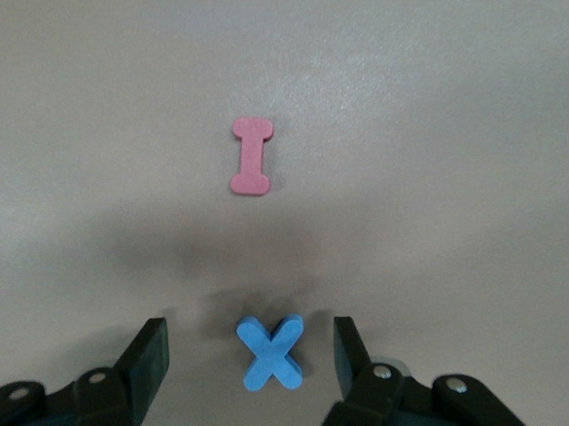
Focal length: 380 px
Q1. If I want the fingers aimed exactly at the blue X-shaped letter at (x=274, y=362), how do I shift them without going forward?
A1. Right 0.4 inches, down 0.5 inches.

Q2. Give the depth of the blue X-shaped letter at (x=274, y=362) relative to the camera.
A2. 6.4 inches.

